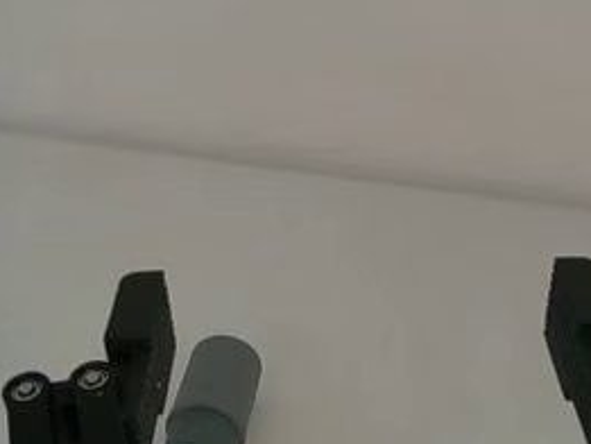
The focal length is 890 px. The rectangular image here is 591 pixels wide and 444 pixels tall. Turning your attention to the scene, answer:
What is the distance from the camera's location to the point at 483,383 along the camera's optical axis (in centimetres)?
38.0

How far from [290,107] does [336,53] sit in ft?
0.15

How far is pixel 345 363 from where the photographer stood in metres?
0.39

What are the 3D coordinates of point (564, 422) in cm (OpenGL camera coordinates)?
(11.0, -8.2, -36.3)

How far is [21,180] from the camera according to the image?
19.98 inches

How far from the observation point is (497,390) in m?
0.38

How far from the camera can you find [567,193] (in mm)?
485

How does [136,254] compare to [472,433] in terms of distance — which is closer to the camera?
[472,433]

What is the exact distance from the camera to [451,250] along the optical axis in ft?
1.50

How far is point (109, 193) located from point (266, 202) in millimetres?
87

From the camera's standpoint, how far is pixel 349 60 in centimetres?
47.3

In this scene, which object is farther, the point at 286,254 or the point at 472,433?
the point at 286,254

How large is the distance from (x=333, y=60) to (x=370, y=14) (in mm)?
34

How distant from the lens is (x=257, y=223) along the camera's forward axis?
477 mm

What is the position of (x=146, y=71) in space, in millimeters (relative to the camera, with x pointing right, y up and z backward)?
(-86, 87, -514)

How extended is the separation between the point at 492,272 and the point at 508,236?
3.4 centimetres

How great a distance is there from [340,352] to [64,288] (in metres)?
0.14

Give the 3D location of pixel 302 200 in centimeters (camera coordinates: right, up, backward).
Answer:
(0.4, 1.2, -49.5)

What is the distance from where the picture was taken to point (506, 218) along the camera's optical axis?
0.48m

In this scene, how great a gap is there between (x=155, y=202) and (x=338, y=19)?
141 millimetres
